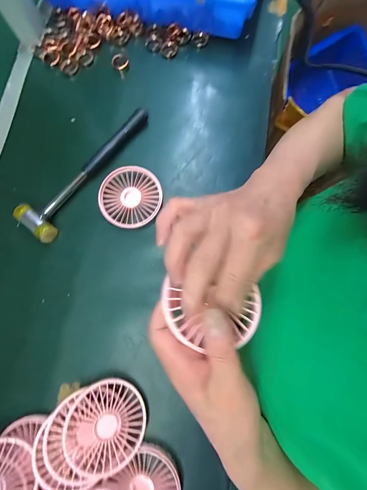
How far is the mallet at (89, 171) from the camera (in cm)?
34.2
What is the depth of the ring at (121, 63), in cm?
38.0
